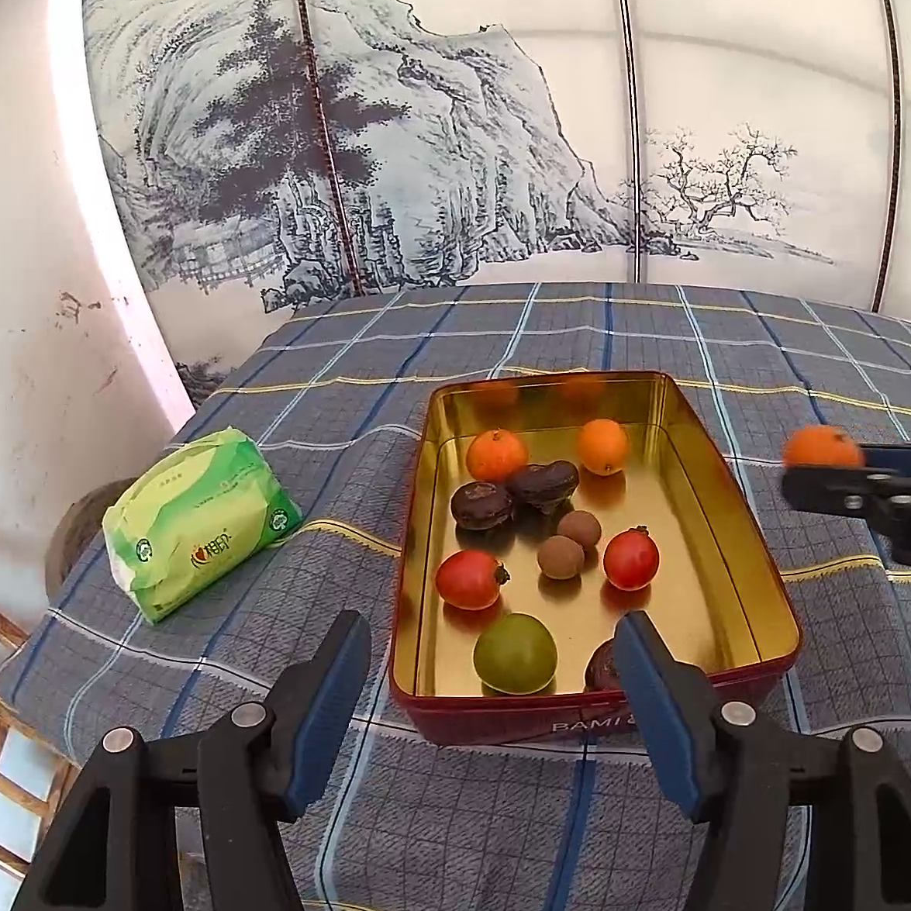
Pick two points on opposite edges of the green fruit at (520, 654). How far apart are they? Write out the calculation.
Actual span ≈ 3.8 cm
Edges: (472, 654), (557, 654)
Span in pixels = 557 - 472 = 85 px
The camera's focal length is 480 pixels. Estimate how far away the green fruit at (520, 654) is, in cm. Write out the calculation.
Distance from the camera = focal length · actual span / span in pixels = 480 · 3.8 / 85 = 21.5 cm
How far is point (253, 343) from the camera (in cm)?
85.1
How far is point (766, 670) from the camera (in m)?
0.161
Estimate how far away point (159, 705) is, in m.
0.194
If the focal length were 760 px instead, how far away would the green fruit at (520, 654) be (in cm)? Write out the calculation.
Distance from the camera = focal length · actual span / span in pixels = 760 · 3.8 / 85 = 34.0 cm
